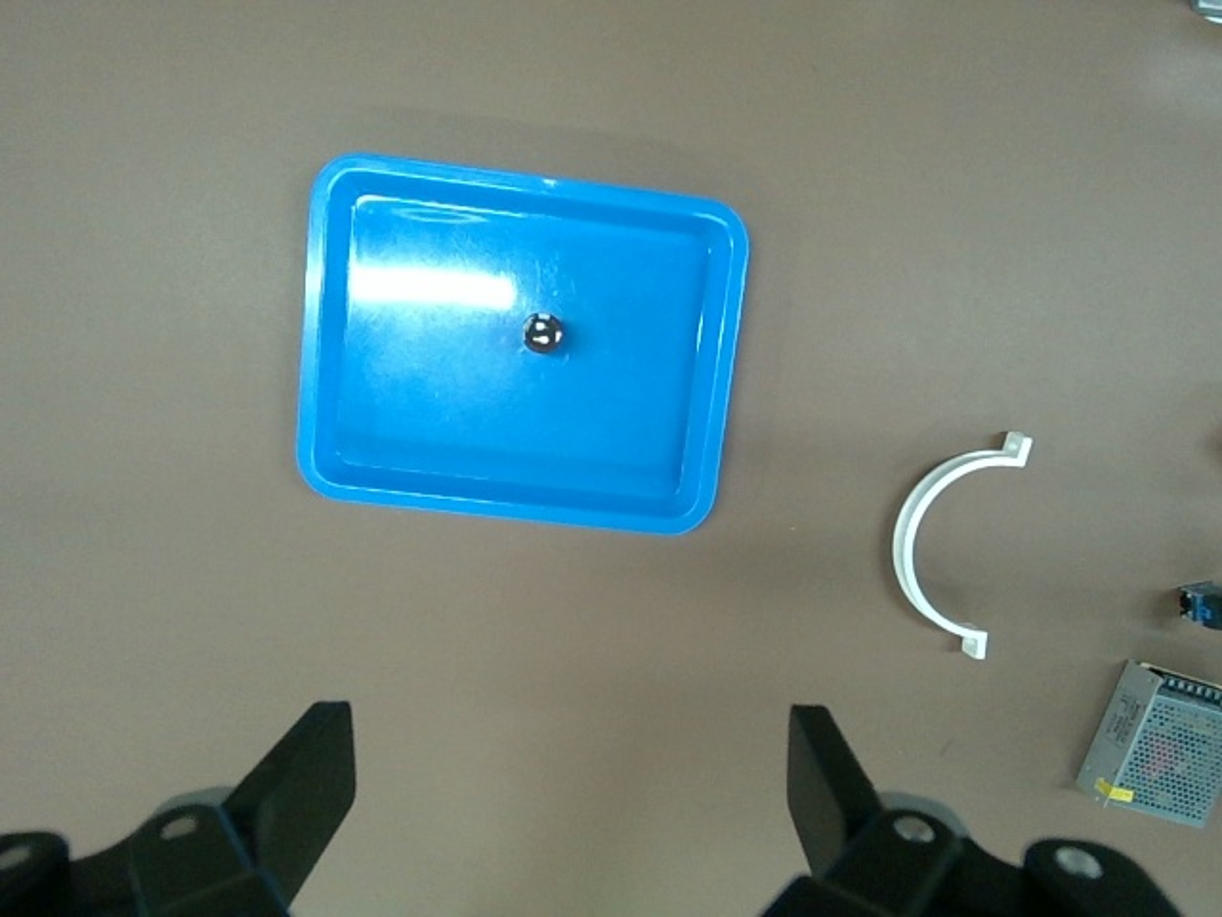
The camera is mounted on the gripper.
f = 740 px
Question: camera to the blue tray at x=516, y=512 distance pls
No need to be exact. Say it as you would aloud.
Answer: sixty centimetres

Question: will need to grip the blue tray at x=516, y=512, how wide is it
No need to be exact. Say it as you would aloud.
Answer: thirty-three centimetres

